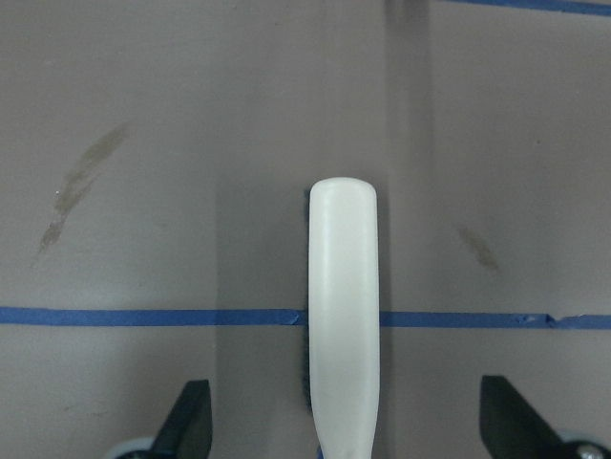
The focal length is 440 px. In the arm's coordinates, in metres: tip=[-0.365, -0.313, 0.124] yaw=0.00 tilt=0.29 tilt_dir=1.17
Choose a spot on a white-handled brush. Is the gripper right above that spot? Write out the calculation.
White-handled brush: pixel (342, 281)
Going straight down, the gripper lands at: (317, 362)
Offset right in the picture ≈ 0.014 m
Offset up in the picture ≈ 0.042 m
Picture right, in the arm's axes = (cos(yaw), sin(yaw)) = (cos(0.00), sin(0.00)) = (1.000, 0.000)
Picture up, in the arm's axes = (-sin(yaw), cos(yaw)) = (0.000, 1.000)
Move = offset right × picture right + offset up × picture up = 0.014 × (1.000, 0.000) + 0.042 × (0.000, 1.000) = (0.014, 0.042) m
Goal = tip + move = (-0.365, -0.313) + (0.014, 0.042) = (-0.351, -0.271) m
Length of the move = √(0.014² + 0.042²) = 0.044 m
Lined up (within 0.02 m)? 0.044 ≥ 0.02, so no
